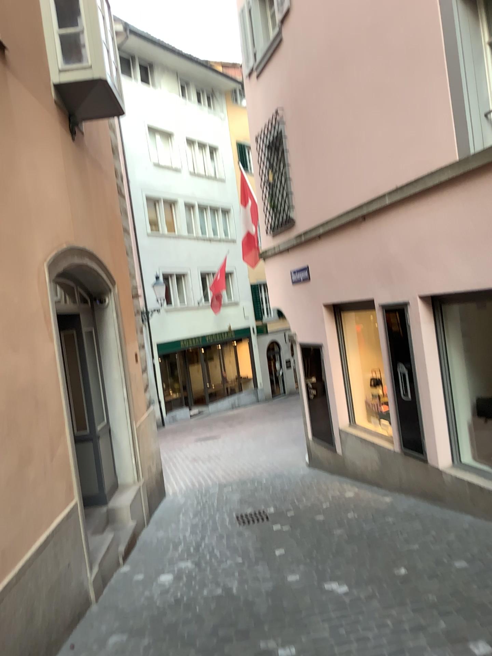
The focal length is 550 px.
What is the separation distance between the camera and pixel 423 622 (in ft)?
10.6

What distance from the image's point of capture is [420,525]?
4.88 metres

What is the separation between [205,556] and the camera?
4.97 metres

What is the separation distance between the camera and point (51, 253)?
443 centimetres

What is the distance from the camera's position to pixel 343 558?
4.48 metres

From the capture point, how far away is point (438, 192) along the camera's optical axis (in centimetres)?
480

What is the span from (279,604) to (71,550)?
5.05 ft

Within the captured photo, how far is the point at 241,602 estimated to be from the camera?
393 centimetres

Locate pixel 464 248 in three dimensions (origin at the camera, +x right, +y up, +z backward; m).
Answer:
(1.84, 0.66, -4.63)

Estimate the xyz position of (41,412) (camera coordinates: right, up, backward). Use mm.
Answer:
(-1385, -582, -3674)

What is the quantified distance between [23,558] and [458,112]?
4527mm

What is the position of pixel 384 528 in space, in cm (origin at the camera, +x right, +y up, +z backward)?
(125, -184, -498)

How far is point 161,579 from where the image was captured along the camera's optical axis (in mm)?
4516

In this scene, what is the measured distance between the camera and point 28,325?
3.66m

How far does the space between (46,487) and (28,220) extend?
186 cm

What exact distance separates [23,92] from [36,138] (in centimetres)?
33
